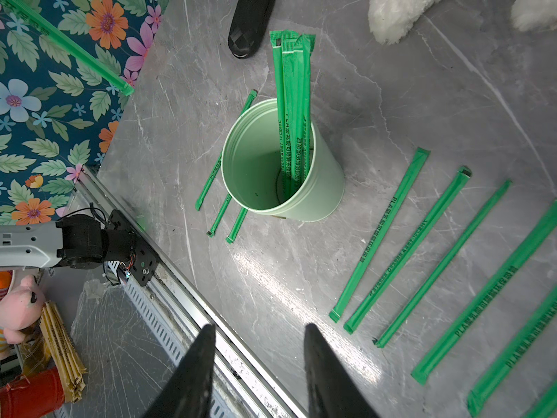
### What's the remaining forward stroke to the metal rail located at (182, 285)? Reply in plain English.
11.0 inches more.

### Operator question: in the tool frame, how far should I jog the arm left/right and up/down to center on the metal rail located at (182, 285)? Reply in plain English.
The gripper should go 5.5 inches to the left and 9.9 inches down.

